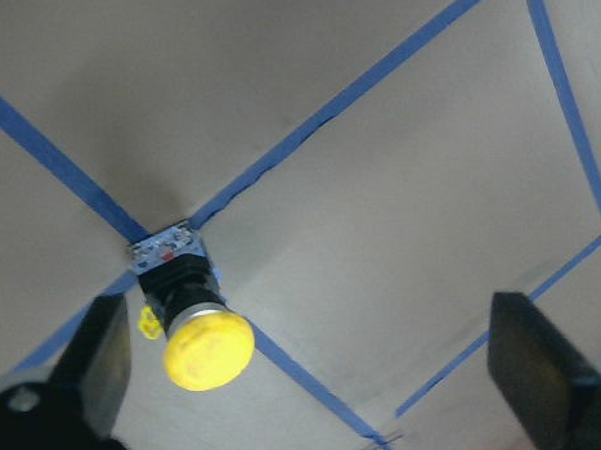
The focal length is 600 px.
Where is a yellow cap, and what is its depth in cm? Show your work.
Location: (209, 351)
Edges: (165, 365), (252, 336)
Apparent span = √((252 − 165)² + (365 − 336)²) = 92 px
Actual span ≈ 3.6 cm
Distance = focal length × actual span ÷ apparent span = 600 × 3.6 ÷ 92 = 23.5 cm
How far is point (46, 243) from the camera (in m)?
0.278
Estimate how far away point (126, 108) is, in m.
0.264
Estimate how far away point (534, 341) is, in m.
0.119
